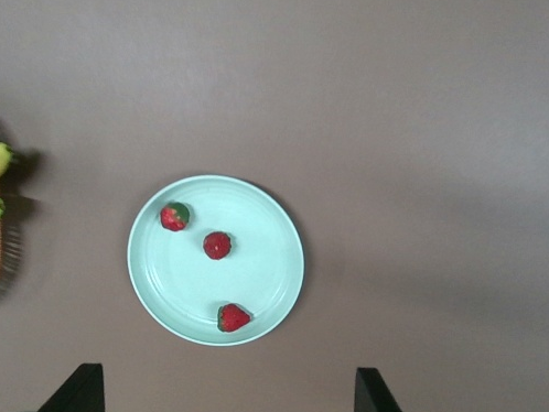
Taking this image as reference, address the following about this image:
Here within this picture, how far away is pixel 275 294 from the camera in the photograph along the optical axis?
48.7cm

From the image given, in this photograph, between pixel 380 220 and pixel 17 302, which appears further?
pixel 17 302

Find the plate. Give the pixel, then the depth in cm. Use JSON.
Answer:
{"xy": [176, 282], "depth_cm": 50.0}

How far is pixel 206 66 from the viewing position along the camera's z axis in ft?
1.497

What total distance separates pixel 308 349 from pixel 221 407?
14.0 centimetres

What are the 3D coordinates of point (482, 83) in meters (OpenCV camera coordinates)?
(0.208, -0.123, 0.442)

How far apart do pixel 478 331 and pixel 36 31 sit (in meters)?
0.595

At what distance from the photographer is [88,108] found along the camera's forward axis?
473mm

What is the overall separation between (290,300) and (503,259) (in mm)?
237

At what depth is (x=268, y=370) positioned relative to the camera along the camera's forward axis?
1.696ft

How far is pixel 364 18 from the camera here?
1.438ft

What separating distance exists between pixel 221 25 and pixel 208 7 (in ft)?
0.072

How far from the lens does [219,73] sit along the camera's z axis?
45.7 centimetres

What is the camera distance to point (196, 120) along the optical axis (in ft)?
1.535

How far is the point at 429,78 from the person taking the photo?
444 mm

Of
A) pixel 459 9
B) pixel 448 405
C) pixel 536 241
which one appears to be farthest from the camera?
pixel 448 405

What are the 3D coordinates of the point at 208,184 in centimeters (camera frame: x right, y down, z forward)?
(-7.2, -2.3, 46.9)

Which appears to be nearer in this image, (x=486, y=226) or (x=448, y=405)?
(x=486, y=226)
